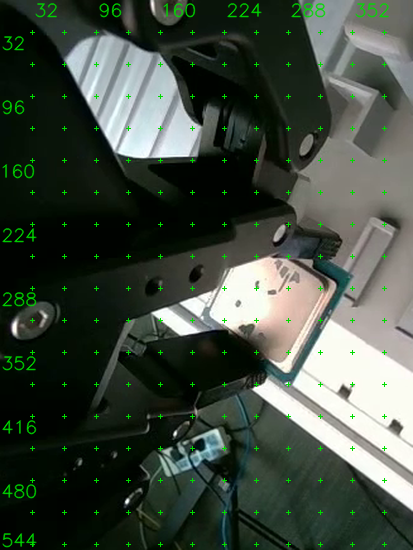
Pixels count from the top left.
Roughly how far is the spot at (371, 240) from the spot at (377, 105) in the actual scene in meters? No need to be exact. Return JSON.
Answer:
{"value_m": 0.08}
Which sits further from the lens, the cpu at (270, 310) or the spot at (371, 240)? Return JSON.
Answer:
{"value": "spot at (371, 240)"}
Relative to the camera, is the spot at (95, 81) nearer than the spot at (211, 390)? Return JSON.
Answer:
{"value": false}
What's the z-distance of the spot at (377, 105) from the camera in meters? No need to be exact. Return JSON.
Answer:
{"value_m": 0.29}
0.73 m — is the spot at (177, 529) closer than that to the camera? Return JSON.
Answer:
{"value": false}
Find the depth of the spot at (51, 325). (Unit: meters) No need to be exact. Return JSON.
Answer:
{"value_m": 0.07}
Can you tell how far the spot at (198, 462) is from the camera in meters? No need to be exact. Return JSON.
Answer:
{"value_m": 1.36}
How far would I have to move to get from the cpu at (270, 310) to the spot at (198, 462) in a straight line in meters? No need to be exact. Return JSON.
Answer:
{"value_m": 1.31}
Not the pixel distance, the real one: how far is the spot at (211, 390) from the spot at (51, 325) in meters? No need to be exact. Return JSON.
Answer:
{"value_m": 0.07}
